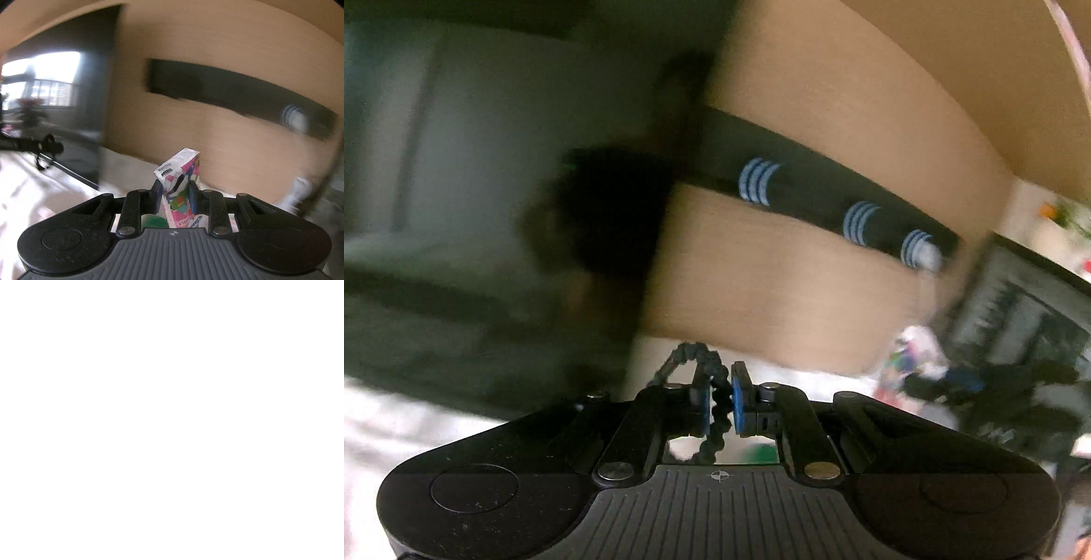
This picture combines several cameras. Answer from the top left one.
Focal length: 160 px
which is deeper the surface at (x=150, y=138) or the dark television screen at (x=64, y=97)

The surface at (x=150, y=138)

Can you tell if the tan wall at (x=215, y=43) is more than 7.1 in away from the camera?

Yes

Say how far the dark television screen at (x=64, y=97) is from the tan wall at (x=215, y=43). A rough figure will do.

36 cm

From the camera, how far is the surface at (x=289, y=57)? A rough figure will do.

24 cm

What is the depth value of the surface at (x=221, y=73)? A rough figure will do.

30 cm

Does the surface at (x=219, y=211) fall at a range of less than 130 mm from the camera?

Yes

